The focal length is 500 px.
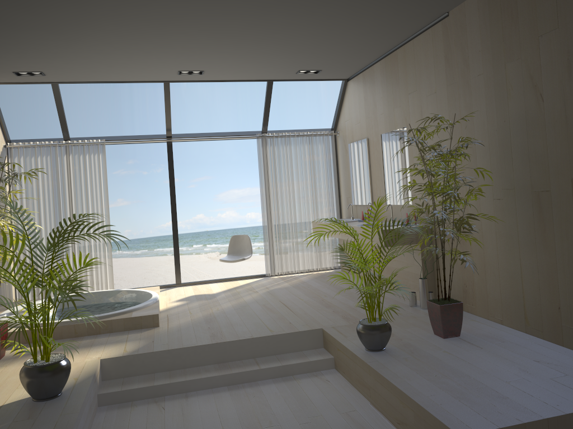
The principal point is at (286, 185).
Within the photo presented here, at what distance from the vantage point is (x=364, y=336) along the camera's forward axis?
3.58m

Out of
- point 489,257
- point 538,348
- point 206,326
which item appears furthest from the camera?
point 206,326

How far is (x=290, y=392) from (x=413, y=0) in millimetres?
3311

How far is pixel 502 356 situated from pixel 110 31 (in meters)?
4.09

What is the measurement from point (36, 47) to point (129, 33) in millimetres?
970

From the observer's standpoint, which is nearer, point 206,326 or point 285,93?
point 206,326

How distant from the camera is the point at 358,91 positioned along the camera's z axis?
21.8 feet

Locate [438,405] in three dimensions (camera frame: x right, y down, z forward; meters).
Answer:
(0.82, 1.19, 2.67)

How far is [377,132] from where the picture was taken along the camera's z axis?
614cm

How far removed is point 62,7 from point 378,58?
356cm

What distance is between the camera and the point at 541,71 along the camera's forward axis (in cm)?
349

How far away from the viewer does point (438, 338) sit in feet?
12.5

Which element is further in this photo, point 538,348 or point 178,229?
point 178,229

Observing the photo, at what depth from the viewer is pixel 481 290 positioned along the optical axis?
431cm

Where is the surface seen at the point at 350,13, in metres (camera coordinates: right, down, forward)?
(0.57, -1.52, 4.38)

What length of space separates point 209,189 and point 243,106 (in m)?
3.17

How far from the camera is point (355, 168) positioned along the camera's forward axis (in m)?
6.87

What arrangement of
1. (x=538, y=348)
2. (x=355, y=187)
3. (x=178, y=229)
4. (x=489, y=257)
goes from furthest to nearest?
(x=178, y=229), (x=355, y=187), (x=489, y=257), (x=538, y=348)

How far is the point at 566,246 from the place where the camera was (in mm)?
3366

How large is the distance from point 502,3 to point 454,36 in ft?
2.18

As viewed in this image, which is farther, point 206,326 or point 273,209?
point 273,209

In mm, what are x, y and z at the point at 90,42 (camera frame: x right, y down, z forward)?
(-1852, -1348, 4690)

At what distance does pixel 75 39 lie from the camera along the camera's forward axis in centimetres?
458
